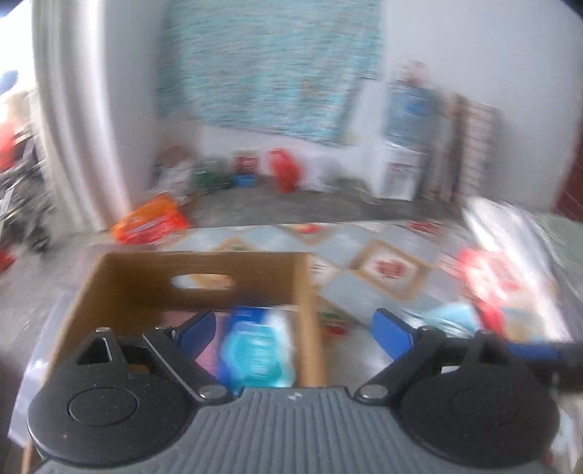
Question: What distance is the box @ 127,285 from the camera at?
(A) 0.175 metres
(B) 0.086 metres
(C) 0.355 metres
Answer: C

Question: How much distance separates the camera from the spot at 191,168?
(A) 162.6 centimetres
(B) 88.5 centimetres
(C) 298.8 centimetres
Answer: A

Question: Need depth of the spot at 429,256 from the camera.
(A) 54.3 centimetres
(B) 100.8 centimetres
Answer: A

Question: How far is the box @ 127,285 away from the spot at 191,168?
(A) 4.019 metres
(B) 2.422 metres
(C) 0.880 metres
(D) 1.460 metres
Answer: D

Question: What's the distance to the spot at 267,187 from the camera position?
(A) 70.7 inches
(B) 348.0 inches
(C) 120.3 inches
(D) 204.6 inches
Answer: A

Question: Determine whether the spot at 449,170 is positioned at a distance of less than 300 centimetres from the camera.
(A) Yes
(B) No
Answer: A

